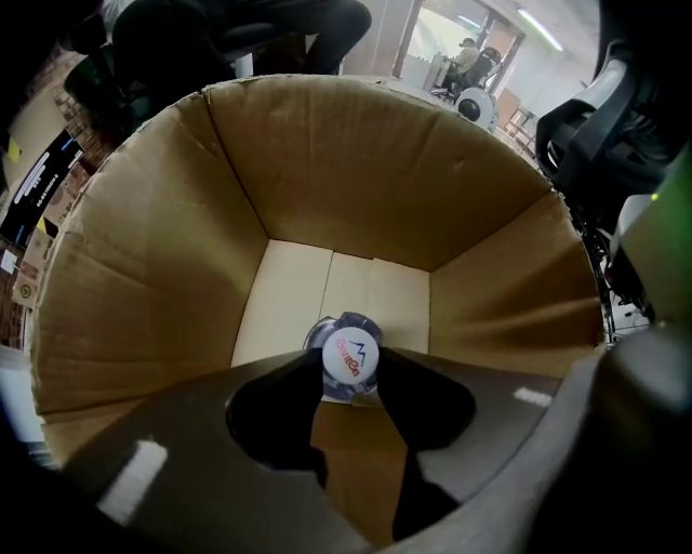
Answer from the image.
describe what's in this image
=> A wrist or gripper camera looks down into an open cardboard box, with the gripper's dark fingers around a bottle with a white printed cap, and an office-like room with chairs and a person in the background.
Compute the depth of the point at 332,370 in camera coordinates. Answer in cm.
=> ~8.4 cm
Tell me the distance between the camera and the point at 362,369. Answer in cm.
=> ~8.5 cm
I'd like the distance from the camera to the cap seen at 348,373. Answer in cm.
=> ~8.3 cm
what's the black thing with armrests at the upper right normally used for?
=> Sitting on
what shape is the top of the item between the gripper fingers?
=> It's round.
